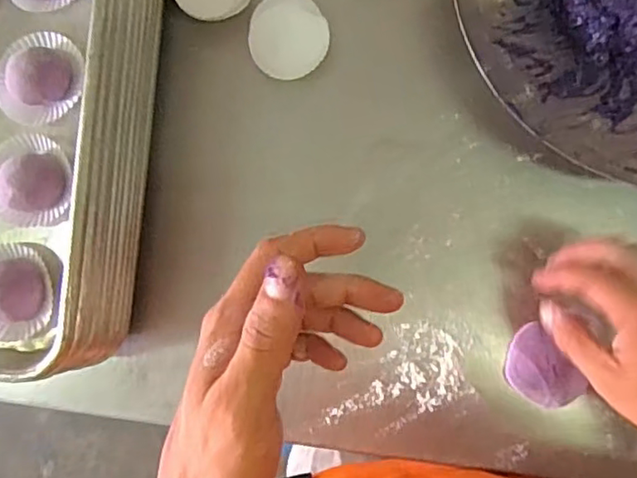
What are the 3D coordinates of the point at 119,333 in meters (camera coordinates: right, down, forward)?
(-0.145, 0.068, 0.440)

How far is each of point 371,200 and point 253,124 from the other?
110mm

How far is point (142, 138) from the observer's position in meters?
0.452

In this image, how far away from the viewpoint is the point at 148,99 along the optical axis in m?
0.455

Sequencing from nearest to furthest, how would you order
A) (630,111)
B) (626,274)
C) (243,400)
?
(243,400) → (626,274) → (630,111)

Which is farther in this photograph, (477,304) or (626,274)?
(477,304)

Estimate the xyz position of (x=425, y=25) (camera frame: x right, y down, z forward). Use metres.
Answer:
(0.084, -0.168, 0.461)

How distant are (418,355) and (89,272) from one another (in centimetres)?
24.7

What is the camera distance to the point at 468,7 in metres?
0.410

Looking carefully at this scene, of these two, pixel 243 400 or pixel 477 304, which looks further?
pixel 477 304

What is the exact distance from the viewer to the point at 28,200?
37.4 centimetres

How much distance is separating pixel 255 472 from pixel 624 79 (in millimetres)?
383

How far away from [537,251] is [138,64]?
32.9 cm

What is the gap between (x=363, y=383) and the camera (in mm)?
468

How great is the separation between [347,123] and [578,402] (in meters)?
0.273

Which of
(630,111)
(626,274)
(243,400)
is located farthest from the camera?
(630,111)

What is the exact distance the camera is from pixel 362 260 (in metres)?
0.466

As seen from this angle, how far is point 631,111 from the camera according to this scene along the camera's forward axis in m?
0.434

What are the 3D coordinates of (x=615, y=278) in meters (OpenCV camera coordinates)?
(0.180, 0.023, 0.365)

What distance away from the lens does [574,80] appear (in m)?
0.437

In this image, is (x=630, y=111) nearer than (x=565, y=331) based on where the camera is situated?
No

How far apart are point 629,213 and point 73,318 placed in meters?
0.405

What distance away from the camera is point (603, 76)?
439 millimetres
